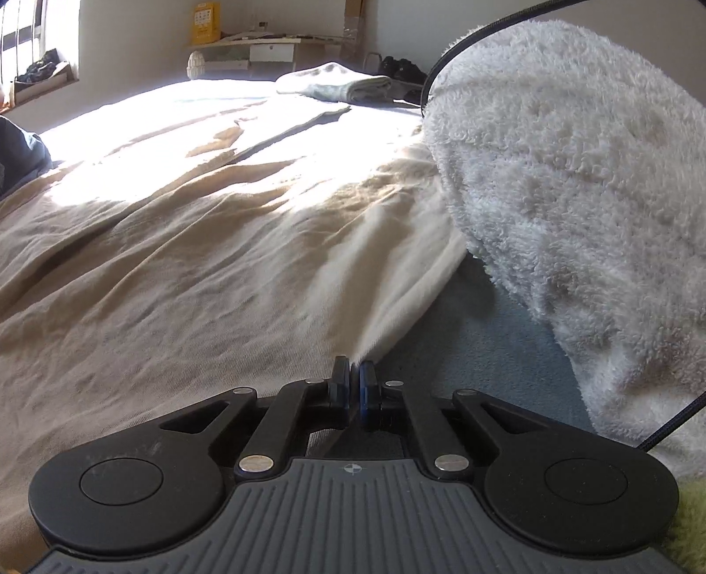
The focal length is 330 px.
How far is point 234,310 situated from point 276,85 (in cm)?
74.3

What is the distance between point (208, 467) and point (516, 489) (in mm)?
62

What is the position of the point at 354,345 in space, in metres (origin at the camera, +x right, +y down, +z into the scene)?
(0.000, 0.031, 0.183)

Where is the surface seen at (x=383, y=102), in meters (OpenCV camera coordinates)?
(0.072, -0.460, 0.718)

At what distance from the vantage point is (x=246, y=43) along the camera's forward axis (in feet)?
4.21

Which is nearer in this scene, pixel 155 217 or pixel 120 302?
pixel 120 302

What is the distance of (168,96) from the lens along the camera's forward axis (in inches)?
28.33

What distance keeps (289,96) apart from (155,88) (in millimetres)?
1387

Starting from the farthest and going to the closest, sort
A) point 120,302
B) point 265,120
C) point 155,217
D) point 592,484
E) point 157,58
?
point 157,58
point 265,120
point 155,217
point 120,302
point 592,484

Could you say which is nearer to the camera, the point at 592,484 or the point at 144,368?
the point at 592,484

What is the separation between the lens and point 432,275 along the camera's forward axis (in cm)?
22.6

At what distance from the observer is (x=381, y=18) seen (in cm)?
132.6

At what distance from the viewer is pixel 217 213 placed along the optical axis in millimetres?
249

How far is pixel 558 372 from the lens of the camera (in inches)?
7.25

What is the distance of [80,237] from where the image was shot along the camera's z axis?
194 mm

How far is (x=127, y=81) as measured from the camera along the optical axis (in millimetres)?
1176

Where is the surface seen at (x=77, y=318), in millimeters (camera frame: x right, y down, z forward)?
(-177, 18, 156)

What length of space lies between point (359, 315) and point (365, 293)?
1.9 cm

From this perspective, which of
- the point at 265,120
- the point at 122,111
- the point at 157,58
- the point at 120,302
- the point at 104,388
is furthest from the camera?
the point at 157,58

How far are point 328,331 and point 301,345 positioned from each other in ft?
0.06

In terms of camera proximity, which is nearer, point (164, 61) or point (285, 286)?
point (285, 286)

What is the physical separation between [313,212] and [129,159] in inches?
11.96

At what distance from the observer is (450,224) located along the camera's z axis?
29.0 cm
